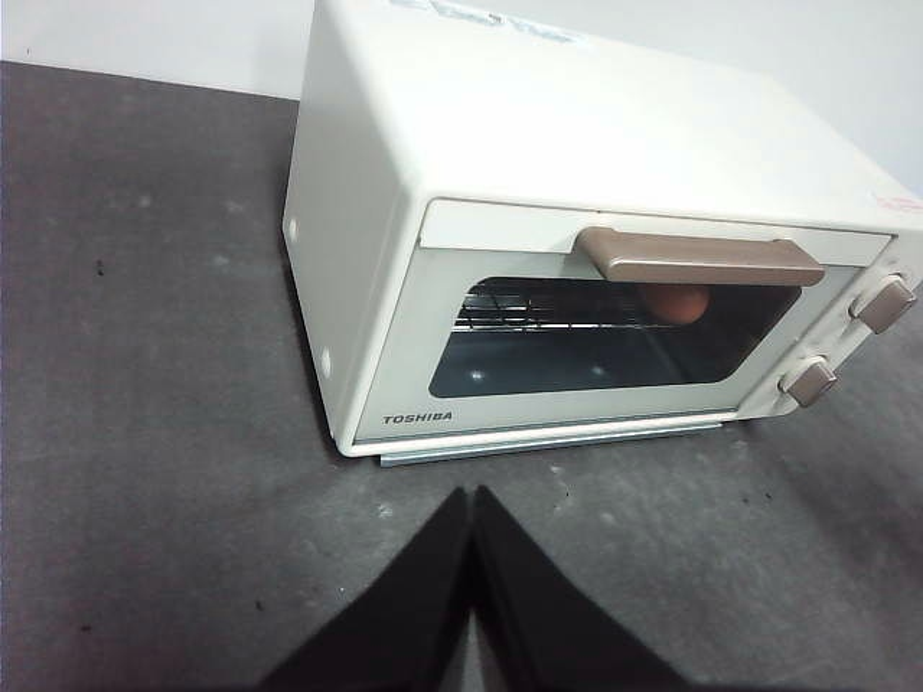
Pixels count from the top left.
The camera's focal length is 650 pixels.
How far should you strafe to line up with the handle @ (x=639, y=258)?
7.0 cm to the right
Tell me whether the jaws would still fall short of the handle once pushed 7 cm along their axis.
yes
